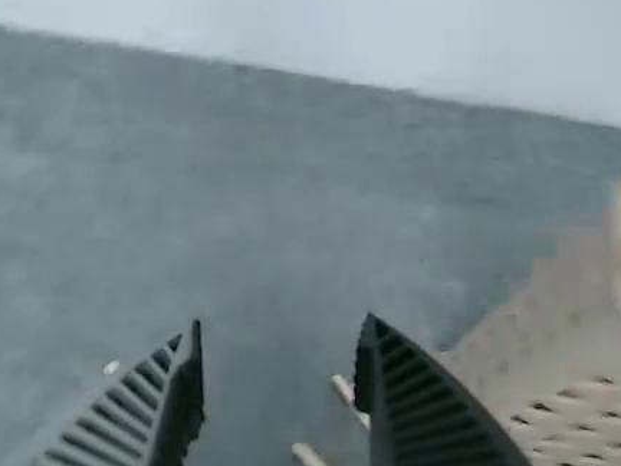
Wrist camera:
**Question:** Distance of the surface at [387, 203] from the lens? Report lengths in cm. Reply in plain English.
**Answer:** It's about 42.3cm away.

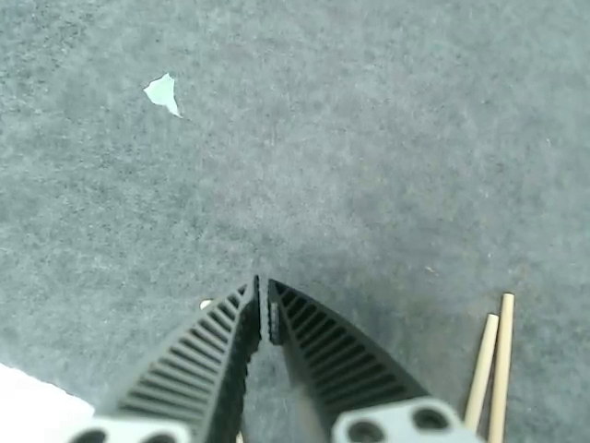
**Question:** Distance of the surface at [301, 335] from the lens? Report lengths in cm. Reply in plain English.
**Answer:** It's about 10.3cm away.

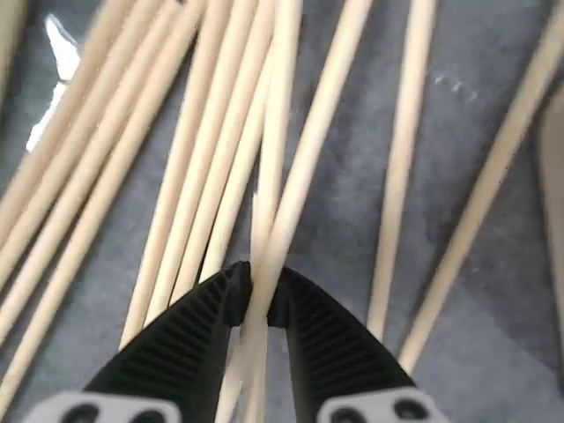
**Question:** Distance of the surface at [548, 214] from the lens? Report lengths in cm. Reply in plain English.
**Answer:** It's about 12.3cm away.

